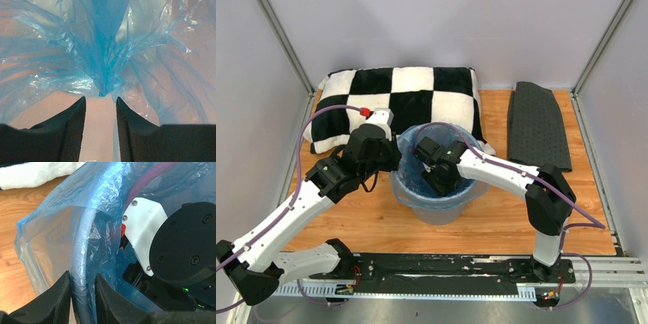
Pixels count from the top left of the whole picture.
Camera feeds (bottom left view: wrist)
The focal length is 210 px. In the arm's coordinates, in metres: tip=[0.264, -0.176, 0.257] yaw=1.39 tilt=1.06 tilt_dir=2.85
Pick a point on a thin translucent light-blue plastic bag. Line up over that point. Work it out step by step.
Thin translucent light-blue plastic bag: at (51, 236)
Where the gripper would land: (82, 275)
Offset right in the picture ≈ -0.023 m
Offset up in the picture ≈ 0.029 m
Picture right, in the arm's axes = (cos(yaw), sin(yaw)) = (cos(1.39), sin(1.39)) = (0.180, 0.984)
Picture up, in the arm's axes = (-sin(yaw), cos(yaw)) = (-0.984, 0.180)
Move = offset right * picture right + offset up * picture up = -0.023 * (0.180, 0.984) + 0.029 * (-0.984, 0.180) = (-0.033, -0.017) m
Goal = tip + move = (0.264, -0.176) + (-0.033, -0.017) = (0.231, -0.193) m
Distance to move = sqrt((-0.033)^2 + (-0.017)^2) = 0.037 m
Lined up before moving (within 0.02 m)? 0.037 >= 0.02, so no
